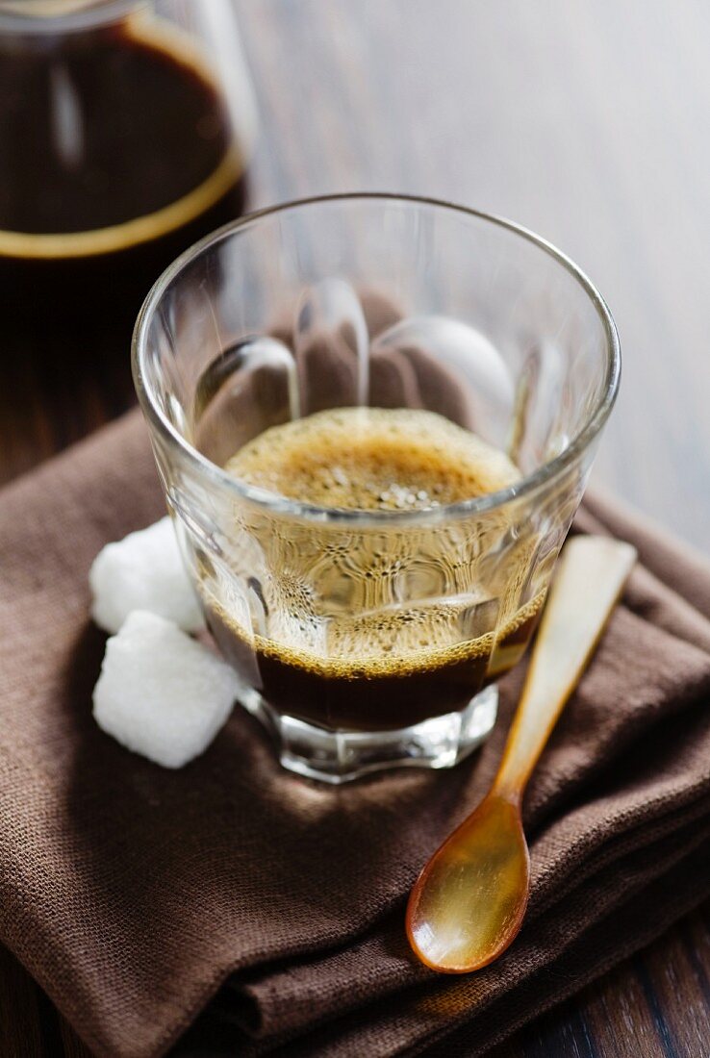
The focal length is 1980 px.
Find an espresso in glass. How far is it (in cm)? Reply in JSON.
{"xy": [378, 579], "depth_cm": 30.0}
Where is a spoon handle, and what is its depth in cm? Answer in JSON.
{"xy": [562, 648], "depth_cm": 34.1}
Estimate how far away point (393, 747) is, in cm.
33.4
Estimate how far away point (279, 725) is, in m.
0.334
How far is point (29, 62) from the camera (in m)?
0.389
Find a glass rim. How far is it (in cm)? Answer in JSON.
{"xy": [347, 514], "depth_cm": 28.0}
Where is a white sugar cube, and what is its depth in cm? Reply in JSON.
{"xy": [162, 691], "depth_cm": 32.3}
